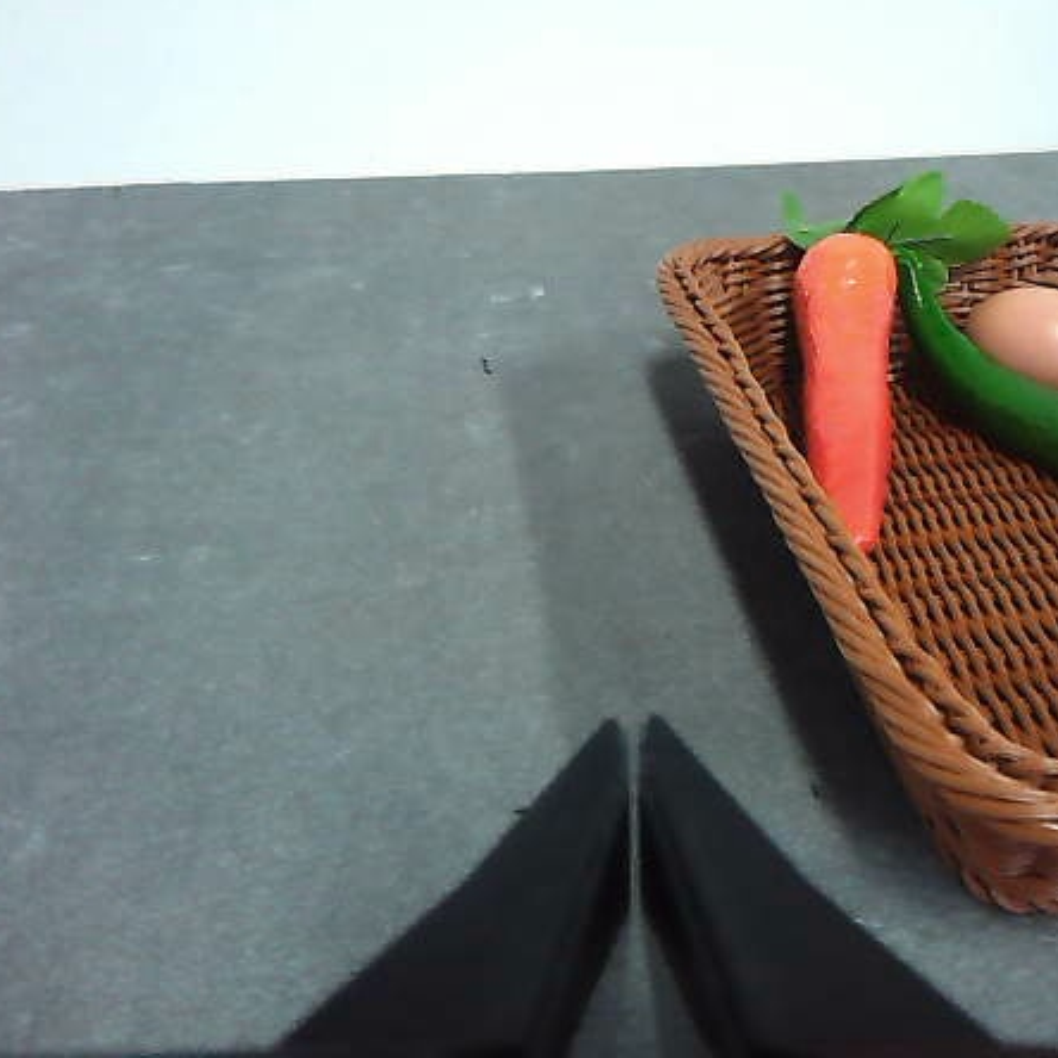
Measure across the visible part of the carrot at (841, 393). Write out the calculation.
Real size ≈ 2.9 cm
Edge pixels: (801, 393), (890, 393)
Size in pixels = 890 - 801 = 89 px
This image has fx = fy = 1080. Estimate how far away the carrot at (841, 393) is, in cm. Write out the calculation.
Distance from the camera = focal length · real size / size in pixels = 1080 · 2.9 / 89 = 35.2 cm
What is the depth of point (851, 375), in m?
0.367
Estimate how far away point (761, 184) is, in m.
0.709
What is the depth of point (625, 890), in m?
0.112
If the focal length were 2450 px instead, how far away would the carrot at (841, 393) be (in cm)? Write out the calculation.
Distance from the camera = focal length · real size / size in pixels = 2450 · 2.9 / 89 = 79.8 cm
